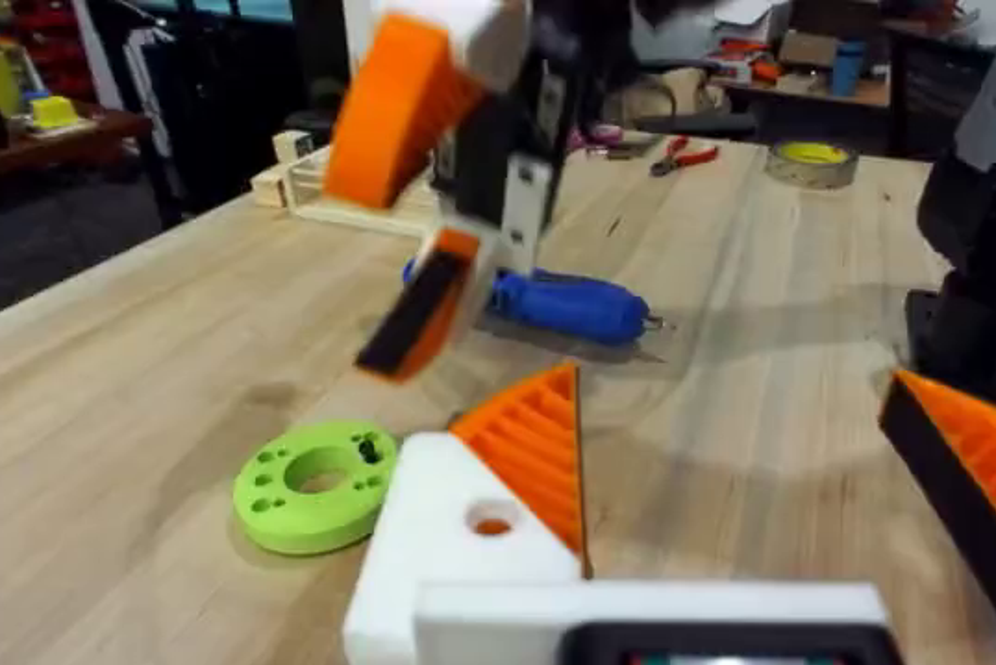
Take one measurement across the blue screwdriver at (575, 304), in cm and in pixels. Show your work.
Real size: about 4.4 cm
Edges: (568, 334), (582, 277)
Apparent size = sqrt((582 - 568)^2 + (334 - 277)^2) = 59 px
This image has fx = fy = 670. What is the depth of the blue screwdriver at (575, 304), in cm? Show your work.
Distance = focal length * real size / apparent size = 670 * 4.4 / 59 = 50.0 cm
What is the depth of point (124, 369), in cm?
48.2
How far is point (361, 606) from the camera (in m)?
0.116
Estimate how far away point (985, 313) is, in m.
0.420
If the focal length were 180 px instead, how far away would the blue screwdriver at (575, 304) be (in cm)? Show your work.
Distance = focal length * real size / apparent size = 180 * 4.4 / 59 = 13.4 cm
